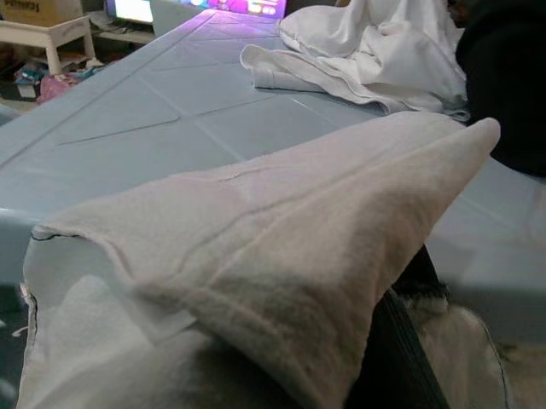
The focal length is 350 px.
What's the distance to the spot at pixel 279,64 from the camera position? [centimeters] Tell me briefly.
The camera is 32.1 cm from the spot at pixel 279,64.
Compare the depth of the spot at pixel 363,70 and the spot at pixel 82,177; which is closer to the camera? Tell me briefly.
That would be the spot at pixel 82,177.
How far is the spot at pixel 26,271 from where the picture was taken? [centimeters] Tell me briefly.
That's 8.9 cm.
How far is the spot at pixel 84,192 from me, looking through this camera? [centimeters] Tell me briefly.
15.9 cm, roughly.
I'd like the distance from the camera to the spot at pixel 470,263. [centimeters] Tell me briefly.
The spot at pixel 470,263 sits about 15.1 cm away.
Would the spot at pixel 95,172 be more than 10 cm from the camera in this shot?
yes
